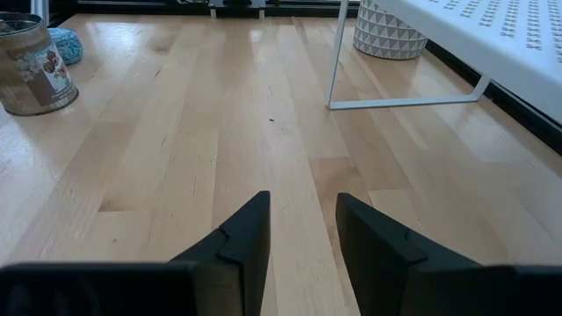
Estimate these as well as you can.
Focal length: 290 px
To point right at the can, I need to shift 277 millimetres left and 16 millimetres up.
The gripper's remaining advance to be level with the can is 223 millimetres.
